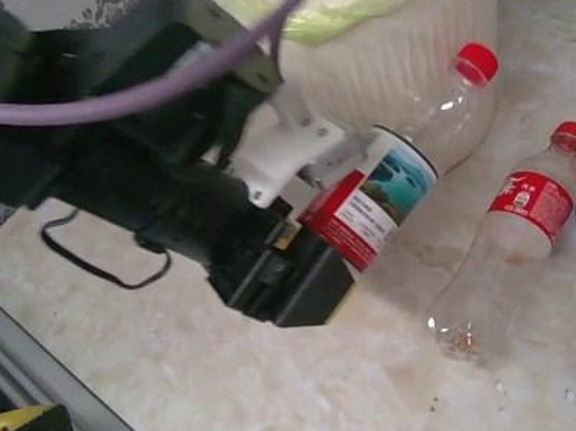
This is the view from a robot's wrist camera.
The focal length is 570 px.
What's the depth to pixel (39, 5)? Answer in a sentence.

The range from the camera to pixel (39, 5) is 75.1 cm.

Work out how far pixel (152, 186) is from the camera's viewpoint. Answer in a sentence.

Relative to the camera, pixel (152, 186) sits at a depth of 29.6 cm.

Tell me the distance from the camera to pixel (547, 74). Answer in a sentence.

By my estimate, pixel (547, 74) is 59.2 cm from the camera.

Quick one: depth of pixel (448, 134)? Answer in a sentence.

Pixel (448, 134) has a depth from the camera of 51.6 cm.

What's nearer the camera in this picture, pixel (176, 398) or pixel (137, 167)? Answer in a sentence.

Looking at pixel (176, 398) and pixel (137, 167), the camera sits closer to pixel (137, 167).

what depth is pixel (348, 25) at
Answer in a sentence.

The distance from the camera to pixel (348, 25) is 39.6 cm.

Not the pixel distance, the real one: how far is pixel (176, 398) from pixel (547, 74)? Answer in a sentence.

A straight line from pixel (176, 398) to pixel (547, 74) would be 50.2 cm long.

